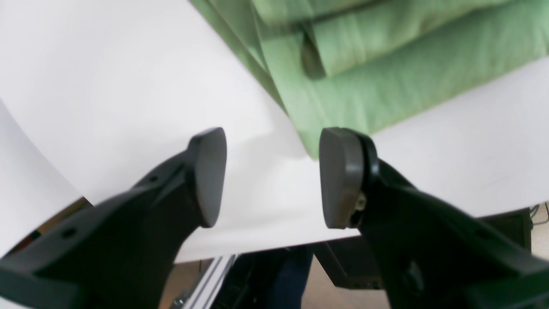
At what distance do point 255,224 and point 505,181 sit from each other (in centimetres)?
18.8

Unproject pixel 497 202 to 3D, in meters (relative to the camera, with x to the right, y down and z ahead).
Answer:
(0.131, 0.028, 0.138)

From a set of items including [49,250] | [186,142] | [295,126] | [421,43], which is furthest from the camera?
[186,142]

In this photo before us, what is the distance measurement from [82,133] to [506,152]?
36.0 centimetres

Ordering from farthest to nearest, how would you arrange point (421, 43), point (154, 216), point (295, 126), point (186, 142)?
point (186, 142) > point (295, 126) > point (421, 43) > point (154, 216)

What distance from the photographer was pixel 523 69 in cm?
10.3

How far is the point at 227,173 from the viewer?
0.675 feet

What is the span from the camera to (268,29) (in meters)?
0.13

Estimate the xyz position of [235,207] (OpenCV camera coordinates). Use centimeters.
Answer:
(-4.3, 4.9, 22.8)

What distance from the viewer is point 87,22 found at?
175 mm

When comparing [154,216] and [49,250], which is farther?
[154,216]

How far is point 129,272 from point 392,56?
0.14m

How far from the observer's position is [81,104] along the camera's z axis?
22.9 cm

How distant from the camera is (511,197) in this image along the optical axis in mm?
134

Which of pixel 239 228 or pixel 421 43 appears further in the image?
pixel 239 228

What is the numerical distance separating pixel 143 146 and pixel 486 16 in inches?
10.36

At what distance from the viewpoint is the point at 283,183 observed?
0.19m

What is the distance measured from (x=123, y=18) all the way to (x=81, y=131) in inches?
6.04

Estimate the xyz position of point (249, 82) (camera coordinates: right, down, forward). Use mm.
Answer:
(-20, -49, 154)

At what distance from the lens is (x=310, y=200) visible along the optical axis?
188 millimetres

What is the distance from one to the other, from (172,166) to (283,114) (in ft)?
0.29

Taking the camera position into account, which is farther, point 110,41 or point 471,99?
point 110,41

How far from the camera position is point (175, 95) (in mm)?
181
